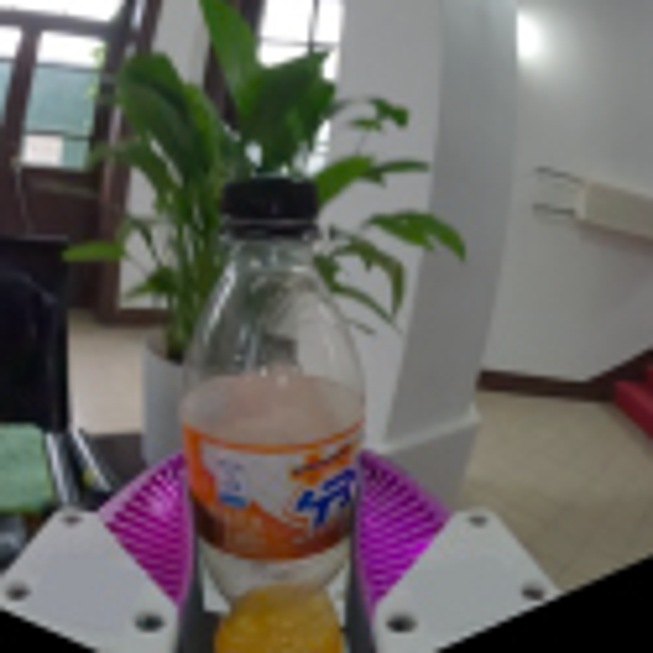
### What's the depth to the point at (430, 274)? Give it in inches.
Around 45.5 inches

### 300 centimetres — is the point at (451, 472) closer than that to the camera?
Yep

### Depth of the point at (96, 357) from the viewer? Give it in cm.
Around 250.1 centimetres

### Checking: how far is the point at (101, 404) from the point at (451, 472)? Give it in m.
Around 1.569 metres

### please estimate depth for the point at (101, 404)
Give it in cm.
Around 196.8 centimetres

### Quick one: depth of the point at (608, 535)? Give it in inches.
Around 55.3 inches

